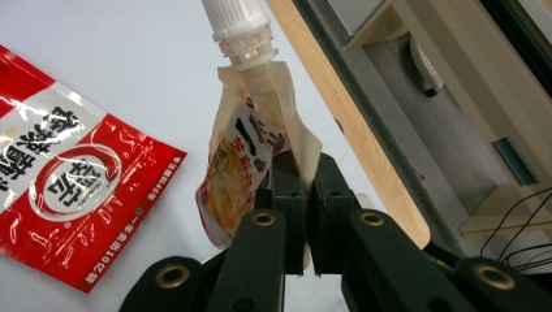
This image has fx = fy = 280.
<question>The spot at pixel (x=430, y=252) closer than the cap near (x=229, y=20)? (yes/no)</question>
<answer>No</answer>
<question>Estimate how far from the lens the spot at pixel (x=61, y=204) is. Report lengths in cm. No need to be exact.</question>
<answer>26 cm</answer>
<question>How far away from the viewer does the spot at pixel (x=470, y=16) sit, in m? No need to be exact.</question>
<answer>1.11 m</answer>
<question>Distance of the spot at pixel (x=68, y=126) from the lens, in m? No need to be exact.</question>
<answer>0.29 m</answer>
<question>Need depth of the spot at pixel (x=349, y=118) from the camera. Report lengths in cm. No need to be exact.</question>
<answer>51 cm</answer>
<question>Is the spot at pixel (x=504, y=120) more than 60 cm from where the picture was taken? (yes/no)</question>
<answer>Yes</answer>
